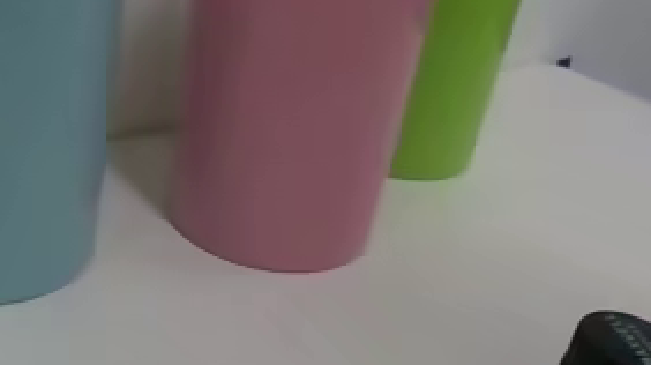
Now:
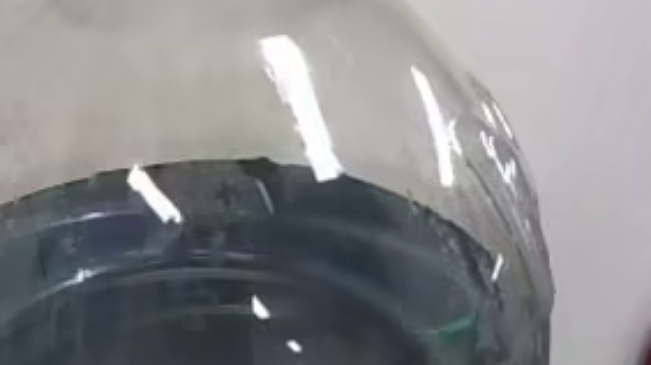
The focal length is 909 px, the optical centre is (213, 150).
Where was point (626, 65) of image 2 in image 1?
out of view
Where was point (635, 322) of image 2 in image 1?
out of view
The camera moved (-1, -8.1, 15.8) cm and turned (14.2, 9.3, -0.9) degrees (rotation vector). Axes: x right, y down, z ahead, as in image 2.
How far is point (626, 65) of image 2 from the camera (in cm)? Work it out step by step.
In image 1: out of view, so can't triangulate
Estimated depth ≈ 113.5 cm
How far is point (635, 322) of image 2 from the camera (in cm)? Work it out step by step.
In image 1: out of view, so can't triangulate
Estimated depth ≈ 146.4 cm
